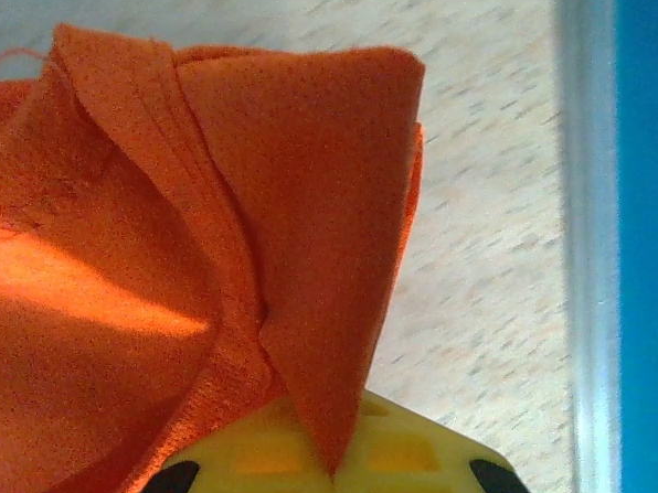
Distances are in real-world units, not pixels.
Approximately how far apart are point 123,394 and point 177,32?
105mm

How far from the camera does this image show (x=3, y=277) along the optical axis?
0.111m

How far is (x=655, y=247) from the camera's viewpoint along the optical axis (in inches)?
7.05

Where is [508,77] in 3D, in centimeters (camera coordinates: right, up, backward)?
(6.3, 5.9, -15.2)

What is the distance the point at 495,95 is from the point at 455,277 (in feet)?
0.215

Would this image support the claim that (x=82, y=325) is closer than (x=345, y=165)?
No

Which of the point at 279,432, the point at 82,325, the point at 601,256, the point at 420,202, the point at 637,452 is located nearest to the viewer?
the point at 279,432

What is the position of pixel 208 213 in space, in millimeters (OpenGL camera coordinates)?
(-30, 8, -106)

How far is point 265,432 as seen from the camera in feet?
0.234

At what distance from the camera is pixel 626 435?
0.190 meters

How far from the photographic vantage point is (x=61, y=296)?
116 millimetres

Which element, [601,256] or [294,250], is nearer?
[294,250]

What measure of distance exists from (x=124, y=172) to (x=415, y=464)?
96 mm

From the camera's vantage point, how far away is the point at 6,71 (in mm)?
115

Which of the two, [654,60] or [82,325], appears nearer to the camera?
[82,325]

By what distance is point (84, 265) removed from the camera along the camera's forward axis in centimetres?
11.4

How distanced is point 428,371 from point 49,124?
0.140m

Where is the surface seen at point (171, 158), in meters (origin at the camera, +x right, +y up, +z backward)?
(-0.037, 0.021, -0.103)

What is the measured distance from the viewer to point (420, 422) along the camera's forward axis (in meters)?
0.074

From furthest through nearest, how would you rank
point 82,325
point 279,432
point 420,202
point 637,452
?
1. point 637,452
2. point 420,202
3. point 82,325
4. point 279,432

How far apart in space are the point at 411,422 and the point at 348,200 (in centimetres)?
4.2

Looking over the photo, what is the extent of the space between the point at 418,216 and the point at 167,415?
101 millimetres

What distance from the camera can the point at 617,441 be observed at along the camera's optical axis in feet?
0.619
